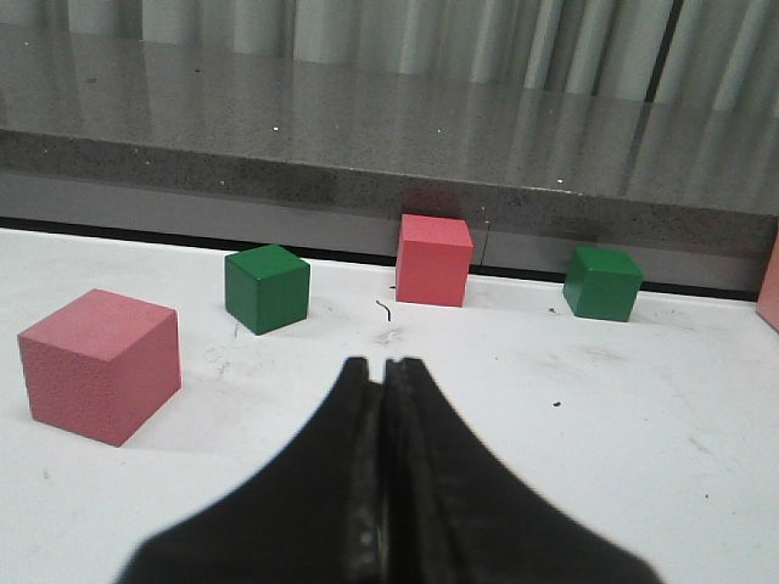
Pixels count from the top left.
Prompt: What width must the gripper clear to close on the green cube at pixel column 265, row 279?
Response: 0.064 m

